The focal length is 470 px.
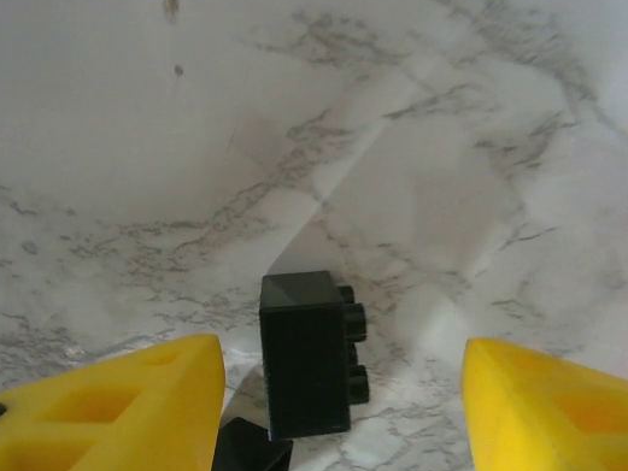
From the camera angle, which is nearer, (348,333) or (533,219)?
(348,333)

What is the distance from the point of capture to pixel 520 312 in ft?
0.47

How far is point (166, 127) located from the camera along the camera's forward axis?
12.6 cm

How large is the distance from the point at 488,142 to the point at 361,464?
0.344ft

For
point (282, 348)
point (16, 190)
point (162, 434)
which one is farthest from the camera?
point (16, 190)

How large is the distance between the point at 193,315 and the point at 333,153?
0.06m

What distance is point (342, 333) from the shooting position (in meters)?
0.11

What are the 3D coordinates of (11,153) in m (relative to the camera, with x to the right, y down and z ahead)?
(-0.078, -0.021, 0.125)

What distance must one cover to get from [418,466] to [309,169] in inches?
3.89

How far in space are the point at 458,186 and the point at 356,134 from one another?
3.4 cm

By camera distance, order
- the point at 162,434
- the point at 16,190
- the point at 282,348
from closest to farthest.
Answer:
the point at 162,434, the point at 282,348, the point at 16,190

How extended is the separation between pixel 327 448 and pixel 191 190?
87mm

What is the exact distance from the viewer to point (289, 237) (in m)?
0.13

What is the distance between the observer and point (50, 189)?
127 mm

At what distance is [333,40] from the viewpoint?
0.413ft

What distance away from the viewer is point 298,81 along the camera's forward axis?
127 millimetres

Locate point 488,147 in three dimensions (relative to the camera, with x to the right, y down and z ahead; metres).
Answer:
(0.051, -0.026, 0.134)

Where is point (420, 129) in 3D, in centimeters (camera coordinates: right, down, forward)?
(3.0, -3.0, 13.2)

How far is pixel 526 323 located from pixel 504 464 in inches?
3.18

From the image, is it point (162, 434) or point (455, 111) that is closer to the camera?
point (162, 434)

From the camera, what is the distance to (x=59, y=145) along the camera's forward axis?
0.410 feet

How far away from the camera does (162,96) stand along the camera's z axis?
0.410 feet

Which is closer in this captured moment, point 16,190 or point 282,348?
point 282,348
